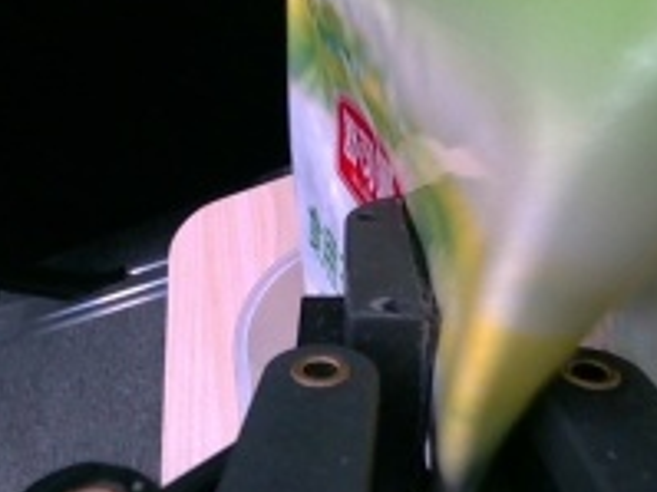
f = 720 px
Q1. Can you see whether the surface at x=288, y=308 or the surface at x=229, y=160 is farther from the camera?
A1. The surface at x=229, y=160

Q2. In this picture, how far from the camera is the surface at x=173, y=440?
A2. 28.5 centimeters

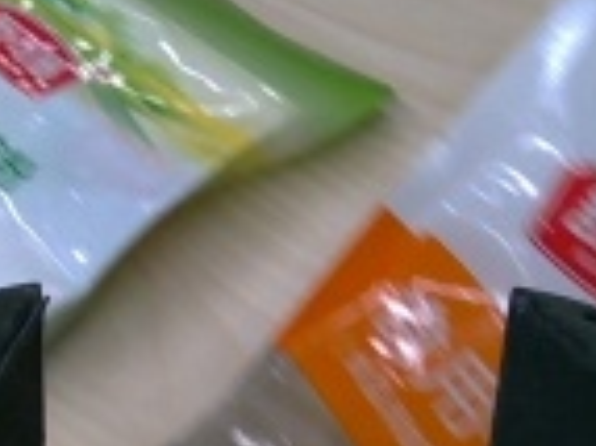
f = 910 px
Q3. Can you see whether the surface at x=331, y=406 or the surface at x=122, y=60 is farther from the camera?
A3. The surface at x=122, y=60

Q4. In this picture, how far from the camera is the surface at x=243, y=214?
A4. 23.6 centimeters

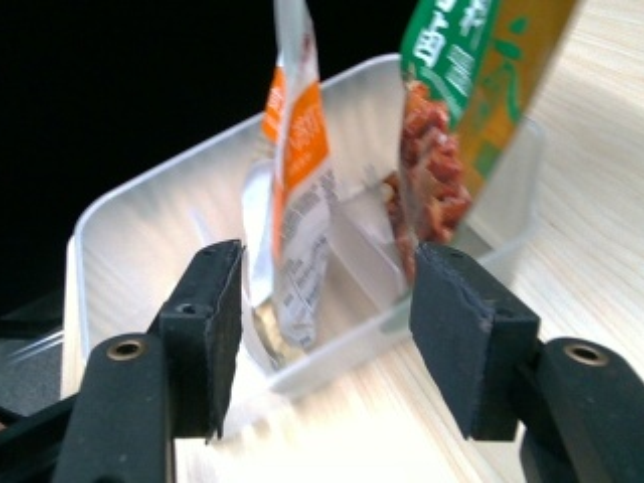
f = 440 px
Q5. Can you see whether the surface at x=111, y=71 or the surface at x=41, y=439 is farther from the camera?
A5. The surface at x=111, y=71

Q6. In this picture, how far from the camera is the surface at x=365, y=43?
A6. 97.4 centimeters

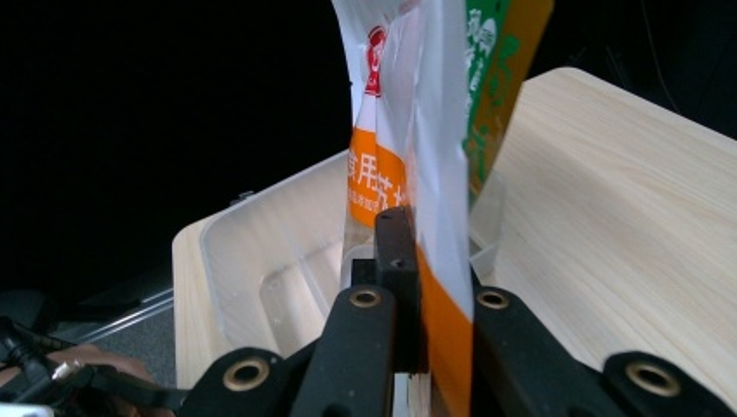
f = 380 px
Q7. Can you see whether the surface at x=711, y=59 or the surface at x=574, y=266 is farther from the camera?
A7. The surface at x=711, y=59

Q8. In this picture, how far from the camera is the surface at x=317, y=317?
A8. 35.1 centimeters

